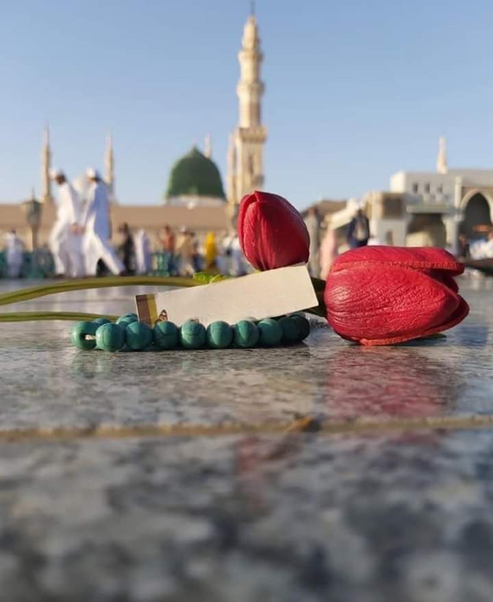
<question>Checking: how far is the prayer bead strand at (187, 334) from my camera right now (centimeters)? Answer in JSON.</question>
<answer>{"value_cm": 29.0}</answer>
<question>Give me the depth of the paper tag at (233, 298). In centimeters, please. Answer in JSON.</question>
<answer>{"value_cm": 29.6}</answer>
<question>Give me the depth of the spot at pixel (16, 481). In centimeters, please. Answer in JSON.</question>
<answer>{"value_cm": 17.0}</answer>
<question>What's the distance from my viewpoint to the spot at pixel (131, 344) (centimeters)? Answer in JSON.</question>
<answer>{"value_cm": 28.9}</answer>
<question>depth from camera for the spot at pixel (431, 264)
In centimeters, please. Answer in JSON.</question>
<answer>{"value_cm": 27.4}</answer>
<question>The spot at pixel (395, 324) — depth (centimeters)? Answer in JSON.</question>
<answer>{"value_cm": 27.9}</answer>
